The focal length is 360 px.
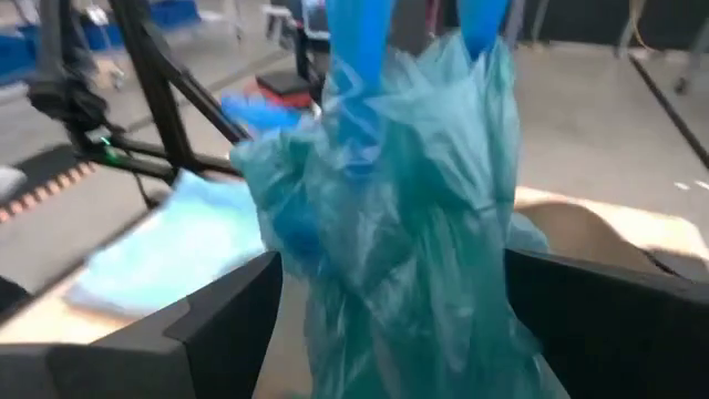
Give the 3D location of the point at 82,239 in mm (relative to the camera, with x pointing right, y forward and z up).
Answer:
(-1267, 1644, -177)

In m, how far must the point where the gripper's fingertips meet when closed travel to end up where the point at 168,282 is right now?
0.42

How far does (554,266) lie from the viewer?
0.08 metres

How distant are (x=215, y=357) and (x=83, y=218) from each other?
2.15m

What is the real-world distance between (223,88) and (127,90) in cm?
86.0

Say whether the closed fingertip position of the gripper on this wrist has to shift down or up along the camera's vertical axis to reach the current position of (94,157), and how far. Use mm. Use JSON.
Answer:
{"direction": "up", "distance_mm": 103}

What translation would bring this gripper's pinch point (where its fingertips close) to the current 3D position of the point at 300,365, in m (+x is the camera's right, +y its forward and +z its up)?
(-0.065, 0.243, -0.143)

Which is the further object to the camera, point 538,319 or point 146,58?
point 146,58

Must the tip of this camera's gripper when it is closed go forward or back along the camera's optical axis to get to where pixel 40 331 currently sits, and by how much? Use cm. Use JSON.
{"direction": "forward", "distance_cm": 28.8}

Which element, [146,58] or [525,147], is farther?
[525,147]

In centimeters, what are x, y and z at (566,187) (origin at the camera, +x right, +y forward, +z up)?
(112.1, 189.3, 7.3)

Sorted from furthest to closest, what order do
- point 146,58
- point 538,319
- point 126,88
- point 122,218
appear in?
1. point 126,88
2. point 122,218
3. point 146,58
4. point 538,319

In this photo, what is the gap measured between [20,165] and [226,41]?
9.071 feet

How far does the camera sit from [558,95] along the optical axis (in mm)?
2860

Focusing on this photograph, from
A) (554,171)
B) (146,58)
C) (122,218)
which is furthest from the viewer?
(554,171)

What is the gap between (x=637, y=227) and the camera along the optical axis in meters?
0.50

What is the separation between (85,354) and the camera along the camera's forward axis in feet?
0.14

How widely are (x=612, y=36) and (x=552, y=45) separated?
53.2 cm

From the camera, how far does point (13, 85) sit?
2.61 metres

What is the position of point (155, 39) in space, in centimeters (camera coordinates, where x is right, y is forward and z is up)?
(-26.5, 47.0, 21.5)

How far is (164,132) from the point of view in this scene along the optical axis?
0.55 metres

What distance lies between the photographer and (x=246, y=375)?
8.4 cm

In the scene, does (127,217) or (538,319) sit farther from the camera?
(127,217)

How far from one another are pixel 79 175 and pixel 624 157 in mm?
3198

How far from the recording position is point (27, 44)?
2632 millimetres

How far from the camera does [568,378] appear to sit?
2.95 inches

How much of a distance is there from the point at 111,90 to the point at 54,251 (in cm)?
211.6
